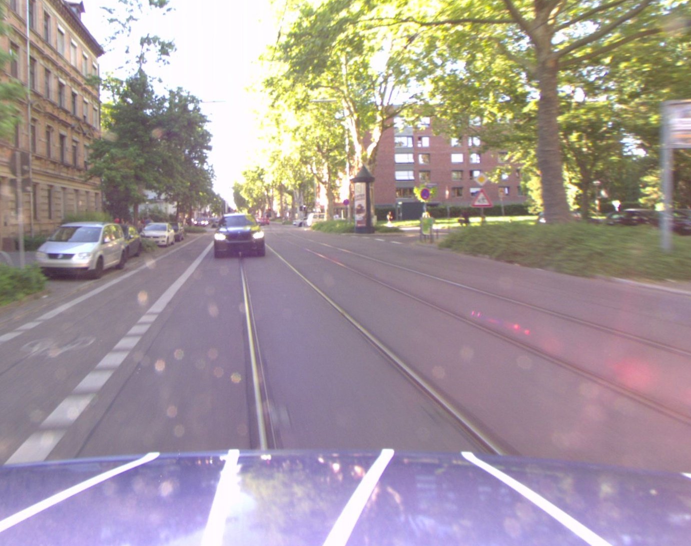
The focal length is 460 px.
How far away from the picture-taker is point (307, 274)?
12.2 metres

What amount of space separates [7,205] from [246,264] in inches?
494

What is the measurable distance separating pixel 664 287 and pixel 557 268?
101 inches

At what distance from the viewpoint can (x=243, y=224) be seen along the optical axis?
18140 millimetres

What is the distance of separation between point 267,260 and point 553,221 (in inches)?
374

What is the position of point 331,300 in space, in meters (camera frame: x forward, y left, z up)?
(8.86, 0.38, -0.49)

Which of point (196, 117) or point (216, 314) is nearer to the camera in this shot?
point (216, 314)

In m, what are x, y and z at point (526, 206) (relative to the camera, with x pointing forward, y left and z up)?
(80.35, -26.73, 10.91)

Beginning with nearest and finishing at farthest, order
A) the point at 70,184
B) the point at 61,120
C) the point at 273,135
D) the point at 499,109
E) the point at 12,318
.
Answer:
the point at 12,318 → the point at 61,120 → the point at 70,184 → the point at 499,109 → the point at 273,135

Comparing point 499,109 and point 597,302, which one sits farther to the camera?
point 499,109

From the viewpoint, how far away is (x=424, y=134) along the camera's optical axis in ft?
273

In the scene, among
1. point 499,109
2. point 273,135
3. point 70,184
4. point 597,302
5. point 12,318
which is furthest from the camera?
point 273,135

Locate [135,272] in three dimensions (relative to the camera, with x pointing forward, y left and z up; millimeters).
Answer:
(14132, 7074, -57)

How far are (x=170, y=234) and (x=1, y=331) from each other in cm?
2047

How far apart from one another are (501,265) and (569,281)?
2995 millimetres

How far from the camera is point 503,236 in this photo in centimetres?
1696

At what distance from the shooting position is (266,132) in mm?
46812

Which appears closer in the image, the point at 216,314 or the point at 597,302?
the point at 216,314

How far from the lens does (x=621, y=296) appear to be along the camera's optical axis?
10554mm

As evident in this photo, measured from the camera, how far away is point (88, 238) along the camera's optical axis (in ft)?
44.9

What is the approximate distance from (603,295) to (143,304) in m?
9.11

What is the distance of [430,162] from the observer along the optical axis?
84.2 meters

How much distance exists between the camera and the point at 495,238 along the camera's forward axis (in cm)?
1740
